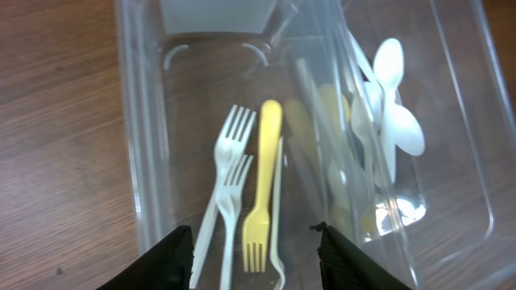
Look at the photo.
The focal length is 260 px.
jaw tip to the white fork at 235,133 distance	16.9 cm
the pale handle at 271,117 along-axis distance ahead of gripper	17.4 cm
the pale handle at 271,117 lateral offset from jaws	1.3 cm to the right
gripper advance needed to reach the yellow fork at 256,224	12.1 cm
